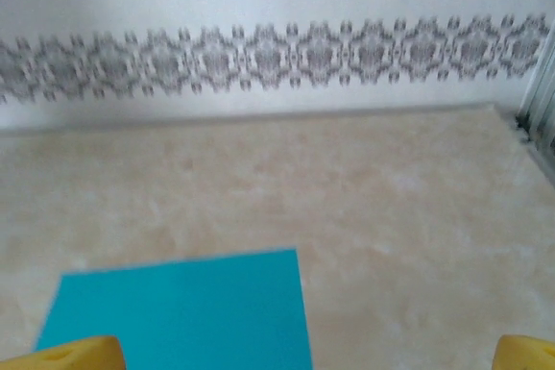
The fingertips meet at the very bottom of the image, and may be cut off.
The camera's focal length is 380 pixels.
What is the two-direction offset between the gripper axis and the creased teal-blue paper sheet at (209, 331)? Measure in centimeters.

7.1cm to the left; 12.4cm down.

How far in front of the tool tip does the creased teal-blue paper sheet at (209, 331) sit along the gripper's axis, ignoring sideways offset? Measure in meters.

0.141m.

